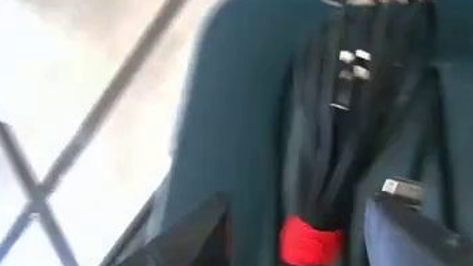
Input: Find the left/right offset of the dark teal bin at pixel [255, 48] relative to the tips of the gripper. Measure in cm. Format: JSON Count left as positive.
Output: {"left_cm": 1.2}
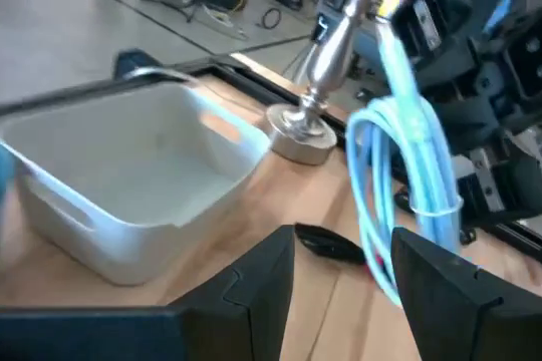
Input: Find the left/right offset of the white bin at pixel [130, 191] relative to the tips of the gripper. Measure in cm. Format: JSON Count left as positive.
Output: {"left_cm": 19.7}
